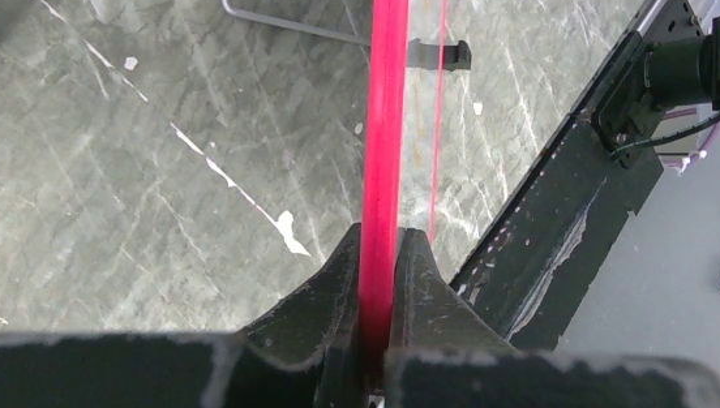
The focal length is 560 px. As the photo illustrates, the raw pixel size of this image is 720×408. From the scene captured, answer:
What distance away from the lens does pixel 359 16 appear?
375mm

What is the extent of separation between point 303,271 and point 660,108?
1.257ft

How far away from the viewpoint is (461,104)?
41.9 centimetres

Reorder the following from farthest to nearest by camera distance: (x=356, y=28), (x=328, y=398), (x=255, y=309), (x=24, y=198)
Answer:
(x=356, y=28) > (x=255, y=309) > (x=24, y=198) > (x=328, y=398)

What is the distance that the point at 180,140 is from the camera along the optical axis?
1.069 feet

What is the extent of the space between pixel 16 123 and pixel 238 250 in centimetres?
13.0

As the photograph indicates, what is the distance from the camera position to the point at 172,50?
32.0 centimetres

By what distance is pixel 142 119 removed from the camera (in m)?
0.315

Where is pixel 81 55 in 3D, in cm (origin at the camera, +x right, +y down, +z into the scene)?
(-14.3, -7.7, 30.0)

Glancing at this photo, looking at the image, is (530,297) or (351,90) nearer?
(351,90)

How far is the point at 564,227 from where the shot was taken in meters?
0.476

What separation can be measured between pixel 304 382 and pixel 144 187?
29.7cm

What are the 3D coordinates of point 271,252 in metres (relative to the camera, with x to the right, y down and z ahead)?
(-0.053, 0.029, 0.355)

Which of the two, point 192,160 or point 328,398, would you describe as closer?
point 328,398

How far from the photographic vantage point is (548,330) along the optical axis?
469 mm

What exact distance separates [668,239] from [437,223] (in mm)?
295

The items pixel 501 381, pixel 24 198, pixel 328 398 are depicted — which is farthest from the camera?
pixel 24 198

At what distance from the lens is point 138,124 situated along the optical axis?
0.315 metres

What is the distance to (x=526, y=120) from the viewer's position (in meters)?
0.454

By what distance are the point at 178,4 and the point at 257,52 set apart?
2.00 inches

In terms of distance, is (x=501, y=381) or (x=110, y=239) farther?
(x=110, y=239)

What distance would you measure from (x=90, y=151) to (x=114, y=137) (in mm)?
14

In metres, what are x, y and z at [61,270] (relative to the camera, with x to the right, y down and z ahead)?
(-0.151, 0.033, 0.302)
